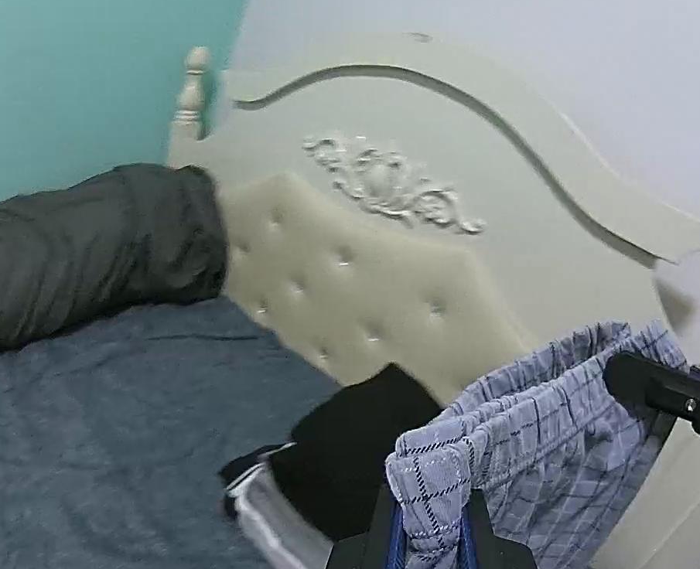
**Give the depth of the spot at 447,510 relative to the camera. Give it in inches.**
4.3 in.

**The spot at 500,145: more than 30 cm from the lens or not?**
Yes.

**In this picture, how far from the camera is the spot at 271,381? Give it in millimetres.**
854 mm.

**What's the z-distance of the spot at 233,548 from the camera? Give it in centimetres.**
55.1 cm.

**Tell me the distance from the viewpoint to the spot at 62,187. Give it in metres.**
1.025 m.

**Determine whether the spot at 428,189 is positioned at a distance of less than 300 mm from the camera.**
No.

